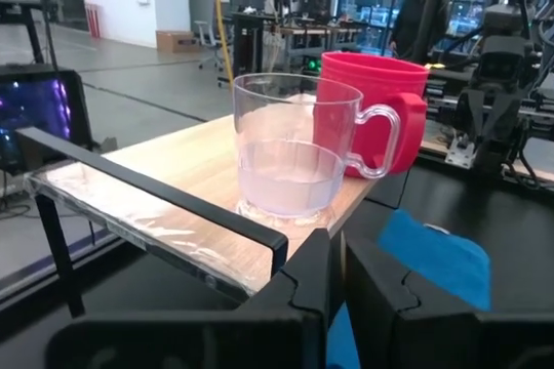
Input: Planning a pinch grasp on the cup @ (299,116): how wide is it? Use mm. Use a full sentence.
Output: The real width of the cup @ (299,116) is roughly 91mm.
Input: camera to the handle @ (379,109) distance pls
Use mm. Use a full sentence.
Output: The handle @ (379,109) has a depth from the camera of 188mm.
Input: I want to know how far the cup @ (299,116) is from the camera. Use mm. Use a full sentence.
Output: The picture puts the cup @ (299,116) at a depth of 163mm.
